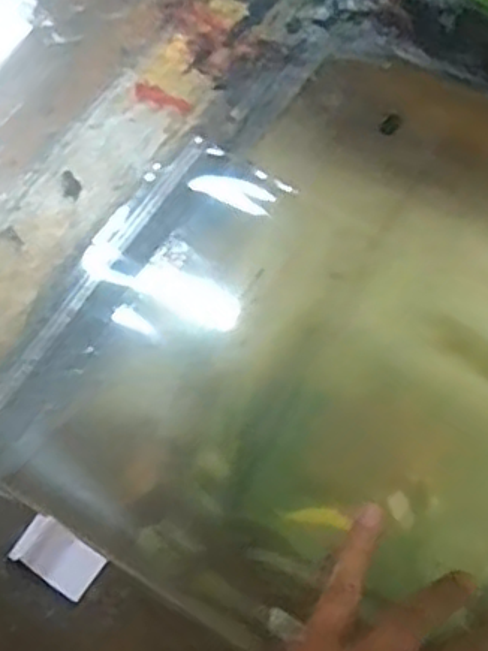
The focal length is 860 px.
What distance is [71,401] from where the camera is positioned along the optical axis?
1.506 ft

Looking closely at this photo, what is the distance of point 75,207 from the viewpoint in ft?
1.696

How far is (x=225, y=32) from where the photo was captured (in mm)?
588

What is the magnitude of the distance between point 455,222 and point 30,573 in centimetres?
31.8

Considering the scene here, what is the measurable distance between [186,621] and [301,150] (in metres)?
0.293

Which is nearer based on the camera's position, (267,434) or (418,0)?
(267,434)

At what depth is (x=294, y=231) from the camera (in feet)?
1.707

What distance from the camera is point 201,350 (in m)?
0.480

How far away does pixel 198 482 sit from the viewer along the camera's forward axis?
447 millimetres

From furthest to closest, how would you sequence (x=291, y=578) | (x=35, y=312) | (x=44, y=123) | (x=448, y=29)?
(x=448, y=29) → (x=44, y=123) → (x=35, y=312) → (x=291, y=578)

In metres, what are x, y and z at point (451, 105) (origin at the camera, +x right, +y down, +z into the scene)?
(0.129, -0.136, 0.570)

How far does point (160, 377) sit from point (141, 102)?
188 millimetres

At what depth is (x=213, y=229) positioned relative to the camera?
0.520m

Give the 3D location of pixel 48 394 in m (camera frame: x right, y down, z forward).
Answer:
(-0.106, 0.037, 0.460)

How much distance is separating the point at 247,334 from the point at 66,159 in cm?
15.9

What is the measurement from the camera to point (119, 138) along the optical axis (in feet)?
1.776

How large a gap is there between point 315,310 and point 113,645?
21.5 cm

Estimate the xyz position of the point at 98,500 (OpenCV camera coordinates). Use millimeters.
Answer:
(-76, 91, 438)

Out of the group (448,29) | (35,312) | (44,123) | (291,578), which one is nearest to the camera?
(291,578)

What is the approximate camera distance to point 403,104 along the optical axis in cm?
56.8

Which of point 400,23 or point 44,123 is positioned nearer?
point 44,123

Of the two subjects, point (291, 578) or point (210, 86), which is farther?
point (210, 86)

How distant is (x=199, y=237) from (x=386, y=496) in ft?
2.413
